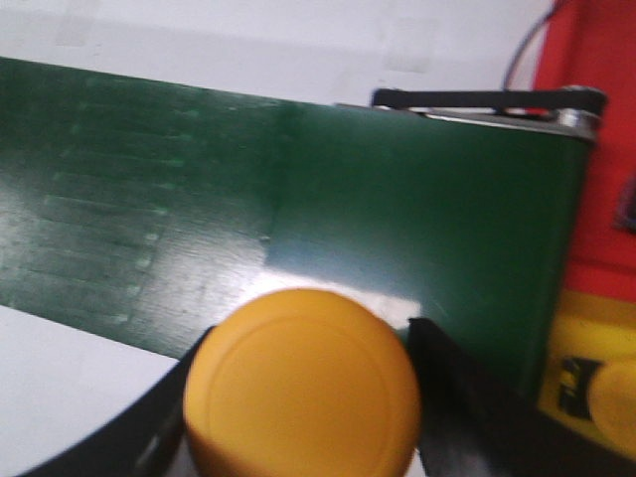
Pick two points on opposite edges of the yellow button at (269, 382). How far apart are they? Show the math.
True span ≈ 3.9 cm
Opposite edges: (187, 382), (416, 382)
Apparent span = 416 - 187 = 229 px
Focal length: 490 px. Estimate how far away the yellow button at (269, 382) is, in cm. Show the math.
Depth = focal length * true span / apparent span = 490 * 3.9 / 229 = 8.3 cm
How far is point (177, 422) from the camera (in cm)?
7.8
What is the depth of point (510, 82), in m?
0.313
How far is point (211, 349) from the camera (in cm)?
8.4
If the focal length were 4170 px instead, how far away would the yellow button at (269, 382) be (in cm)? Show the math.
Depth = focal length * true span / apparent span = 4170 * 3.9 / 229 = 71.0 cm
